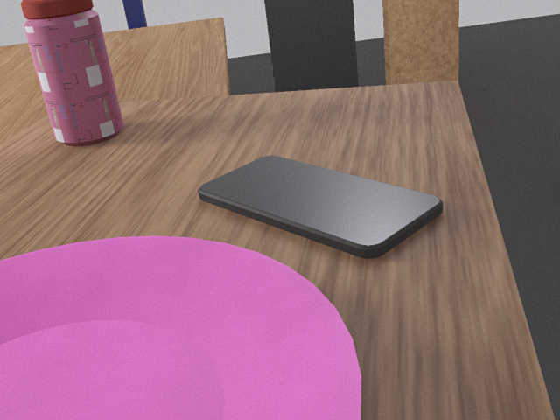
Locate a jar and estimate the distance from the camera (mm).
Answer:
[73, 70], 550 mm

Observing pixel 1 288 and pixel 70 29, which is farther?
pixel 70 29

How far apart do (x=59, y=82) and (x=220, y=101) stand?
0.572ft

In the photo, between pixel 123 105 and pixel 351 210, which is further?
pixel 123 105

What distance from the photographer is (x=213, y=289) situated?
0.31 meters

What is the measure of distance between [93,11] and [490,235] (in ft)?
1.30

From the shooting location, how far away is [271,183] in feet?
1.43

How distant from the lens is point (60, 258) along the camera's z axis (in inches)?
13.67

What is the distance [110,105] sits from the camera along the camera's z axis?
0.58m

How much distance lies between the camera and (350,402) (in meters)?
0.22

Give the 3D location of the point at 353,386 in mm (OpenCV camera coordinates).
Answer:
(26, 63, 227)

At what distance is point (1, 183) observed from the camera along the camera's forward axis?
521 mm

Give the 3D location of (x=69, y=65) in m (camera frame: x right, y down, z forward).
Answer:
(-0.182, -0.125, 0.548)

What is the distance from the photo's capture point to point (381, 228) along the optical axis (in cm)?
35.9

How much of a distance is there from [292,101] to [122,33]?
65.1 cm

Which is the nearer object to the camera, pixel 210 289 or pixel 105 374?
pixel 105 374

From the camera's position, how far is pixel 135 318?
1.025ft

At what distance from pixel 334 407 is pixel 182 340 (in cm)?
9.6
